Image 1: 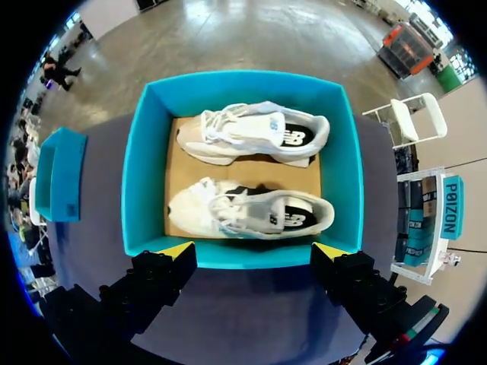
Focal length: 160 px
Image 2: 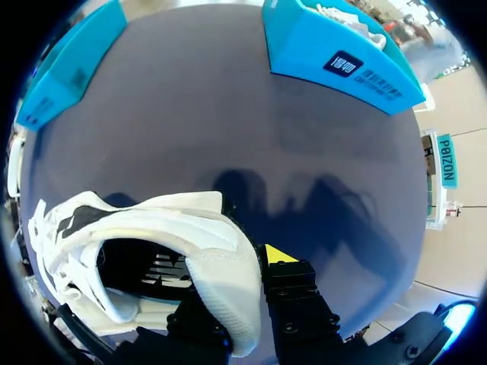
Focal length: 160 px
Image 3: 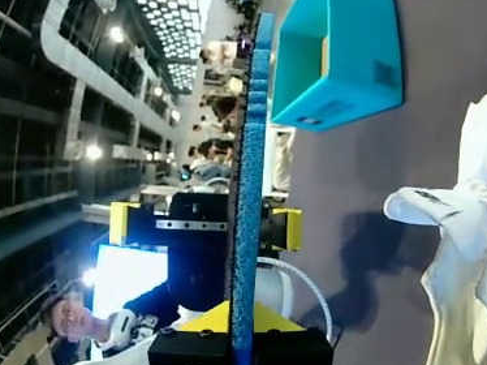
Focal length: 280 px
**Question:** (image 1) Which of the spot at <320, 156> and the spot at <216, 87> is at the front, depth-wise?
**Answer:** the spot at <216, 87>

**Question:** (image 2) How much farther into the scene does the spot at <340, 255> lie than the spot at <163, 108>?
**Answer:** roughly 4.6 cm

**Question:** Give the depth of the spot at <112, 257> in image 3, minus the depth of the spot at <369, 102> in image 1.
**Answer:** 51.2 cm

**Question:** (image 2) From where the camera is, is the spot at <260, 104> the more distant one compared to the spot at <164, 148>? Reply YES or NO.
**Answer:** YES

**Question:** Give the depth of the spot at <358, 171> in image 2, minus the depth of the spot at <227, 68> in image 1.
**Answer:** -95.1 cm

